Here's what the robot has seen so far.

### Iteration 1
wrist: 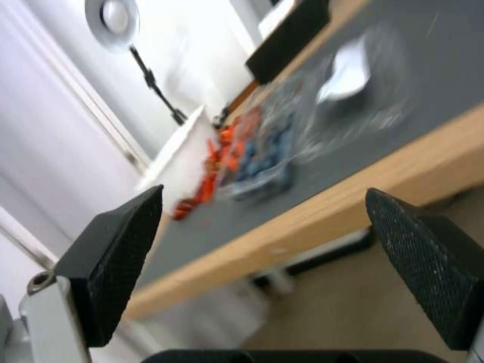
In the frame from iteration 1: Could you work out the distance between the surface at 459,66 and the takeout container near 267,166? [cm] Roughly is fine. 19 centimetres

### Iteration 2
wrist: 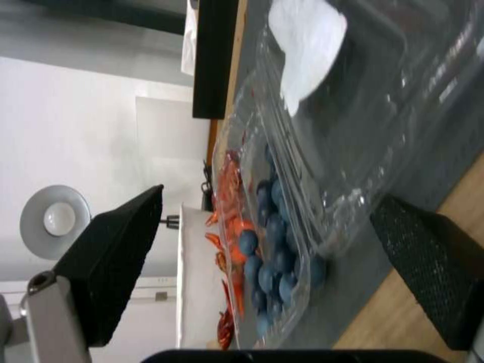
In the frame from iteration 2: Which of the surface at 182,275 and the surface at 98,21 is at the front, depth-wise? The surface at 182,275
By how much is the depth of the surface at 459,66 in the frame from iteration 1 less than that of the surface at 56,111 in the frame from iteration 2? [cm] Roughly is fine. 53 centimetres
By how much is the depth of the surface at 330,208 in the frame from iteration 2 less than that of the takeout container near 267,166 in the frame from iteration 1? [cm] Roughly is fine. 16 centimetres
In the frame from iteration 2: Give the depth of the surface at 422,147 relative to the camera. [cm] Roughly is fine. 10 centimetres
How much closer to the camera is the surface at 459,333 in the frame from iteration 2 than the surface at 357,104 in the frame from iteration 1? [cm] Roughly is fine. 19 centimetres
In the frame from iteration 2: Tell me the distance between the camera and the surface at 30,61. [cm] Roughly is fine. 64 centimetres
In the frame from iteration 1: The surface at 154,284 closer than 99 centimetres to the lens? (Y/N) Y
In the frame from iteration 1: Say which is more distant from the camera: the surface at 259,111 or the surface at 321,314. The surface at 321,314
